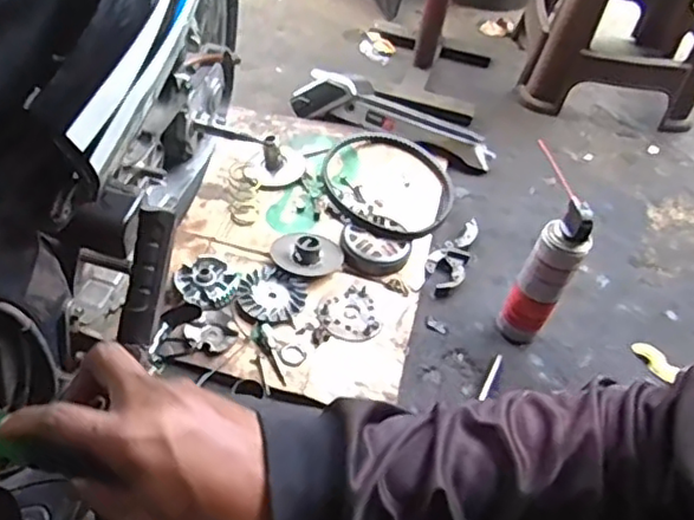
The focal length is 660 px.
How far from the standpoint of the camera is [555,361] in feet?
3.463

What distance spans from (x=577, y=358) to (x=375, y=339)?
12.66 inches

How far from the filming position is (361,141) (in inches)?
51.78

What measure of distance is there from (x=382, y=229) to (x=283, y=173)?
248 mm

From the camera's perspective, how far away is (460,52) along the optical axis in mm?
1579

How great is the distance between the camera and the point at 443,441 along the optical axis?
0.353 m

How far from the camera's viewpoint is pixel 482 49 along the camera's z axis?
5.345 ft

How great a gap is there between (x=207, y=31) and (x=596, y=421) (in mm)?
900

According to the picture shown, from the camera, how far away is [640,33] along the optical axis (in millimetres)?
1704

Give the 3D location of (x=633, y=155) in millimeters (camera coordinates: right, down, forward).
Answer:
(564, -205, 1419)

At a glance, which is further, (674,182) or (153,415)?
(674,182)

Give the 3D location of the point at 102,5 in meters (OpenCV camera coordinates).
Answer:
(-0.155, -0.160, 0.413)

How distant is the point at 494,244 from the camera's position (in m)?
1.182

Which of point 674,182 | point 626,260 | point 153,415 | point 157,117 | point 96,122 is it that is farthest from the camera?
point 674,182

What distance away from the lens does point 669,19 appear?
163.1 cm

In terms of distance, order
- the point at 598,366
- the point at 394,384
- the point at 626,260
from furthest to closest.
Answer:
the point at 626,260
the point at 598,366
the point at 394,384

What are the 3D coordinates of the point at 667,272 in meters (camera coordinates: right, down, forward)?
(0.545, 0.025, 1.217)

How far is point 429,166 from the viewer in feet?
4.220

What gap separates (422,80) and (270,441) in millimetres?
1222

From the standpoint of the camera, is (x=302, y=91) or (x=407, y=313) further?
(x=302, y=91)

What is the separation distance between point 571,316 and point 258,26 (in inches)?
40.07

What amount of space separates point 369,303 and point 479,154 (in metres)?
0.423

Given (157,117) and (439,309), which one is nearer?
(157,117)
